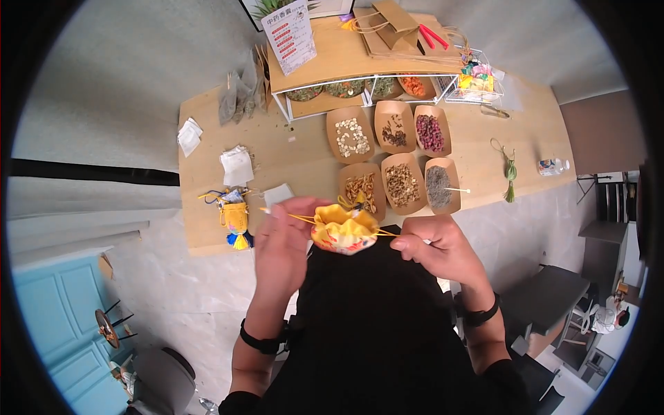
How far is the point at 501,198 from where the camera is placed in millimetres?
607

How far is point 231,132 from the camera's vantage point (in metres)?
0.60

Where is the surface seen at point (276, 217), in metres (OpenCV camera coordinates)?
(-0.055, 0.005, 0.215)

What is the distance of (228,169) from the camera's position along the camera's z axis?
1.941 ft

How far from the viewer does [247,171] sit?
581 mm

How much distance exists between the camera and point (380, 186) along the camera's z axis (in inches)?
22.85

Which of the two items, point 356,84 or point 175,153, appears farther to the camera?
point 175,153

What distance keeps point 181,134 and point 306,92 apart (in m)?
0.47

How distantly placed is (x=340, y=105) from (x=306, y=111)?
0.10 meters

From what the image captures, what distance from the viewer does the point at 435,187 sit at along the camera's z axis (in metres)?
0.58

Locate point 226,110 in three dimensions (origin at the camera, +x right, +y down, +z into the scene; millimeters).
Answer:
(-310, -306, 530)

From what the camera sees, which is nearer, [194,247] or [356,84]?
[356,84]

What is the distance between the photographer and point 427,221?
214 millimetres

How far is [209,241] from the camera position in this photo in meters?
0.62

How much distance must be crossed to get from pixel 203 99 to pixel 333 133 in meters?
0.51

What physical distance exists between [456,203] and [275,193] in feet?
1.80

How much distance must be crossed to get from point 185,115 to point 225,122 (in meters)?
0.22

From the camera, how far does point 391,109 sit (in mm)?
586

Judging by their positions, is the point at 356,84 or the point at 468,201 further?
the point at 468,201

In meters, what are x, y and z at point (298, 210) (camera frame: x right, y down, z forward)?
(-0.033, -0.002, 0.229)

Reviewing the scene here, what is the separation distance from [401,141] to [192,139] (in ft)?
2.27
